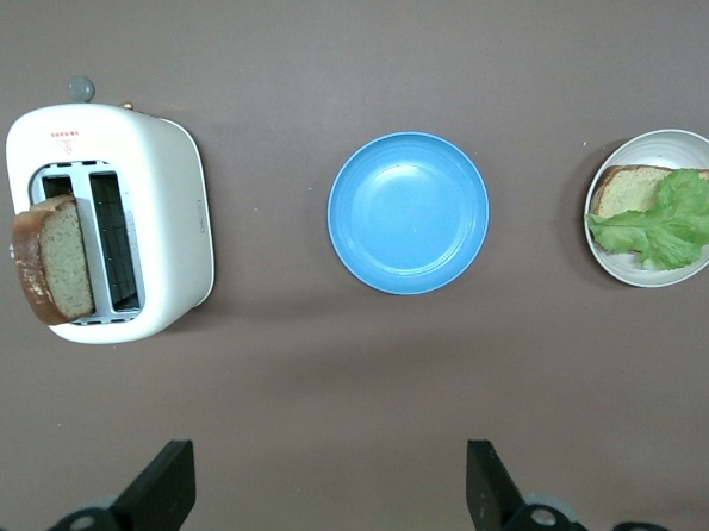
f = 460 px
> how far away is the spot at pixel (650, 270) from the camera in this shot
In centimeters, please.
60.2 centimeters
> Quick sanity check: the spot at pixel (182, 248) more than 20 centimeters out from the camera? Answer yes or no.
yes
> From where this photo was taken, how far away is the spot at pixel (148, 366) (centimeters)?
61.6 centimeters
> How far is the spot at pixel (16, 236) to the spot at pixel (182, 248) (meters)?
0.144 meters
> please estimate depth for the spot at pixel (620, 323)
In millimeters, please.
624 millimeters
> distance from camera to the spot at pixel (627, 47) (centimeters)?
56.4 centimeters
